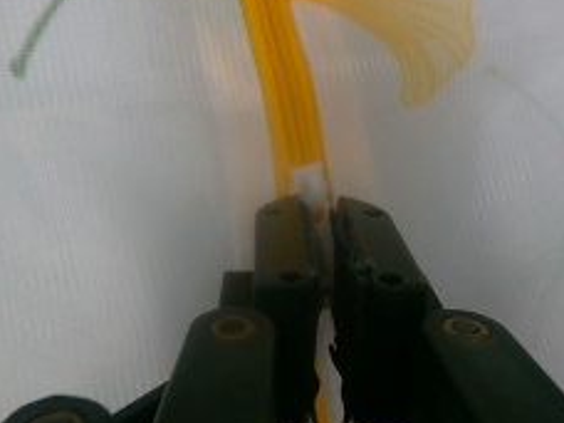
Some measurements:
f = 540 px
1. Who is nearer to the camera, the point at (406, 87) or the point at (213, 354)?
point at (213, 354)
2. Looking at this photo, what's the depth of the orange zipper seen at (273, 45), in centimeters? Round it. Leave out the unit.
10
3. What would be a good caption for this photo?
A black gripper closes around a yellow-orange strip on a pale, finely textured surface.
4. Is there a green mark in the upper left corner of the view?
Yes, there is a short green line near the upper left corner.
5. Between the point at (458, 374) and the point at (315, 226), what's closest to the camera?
point at (458, 374)
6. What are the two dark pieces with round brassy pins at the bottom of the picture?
Gripper fingers
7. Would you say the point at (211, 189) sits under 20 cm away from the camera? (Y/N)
Y
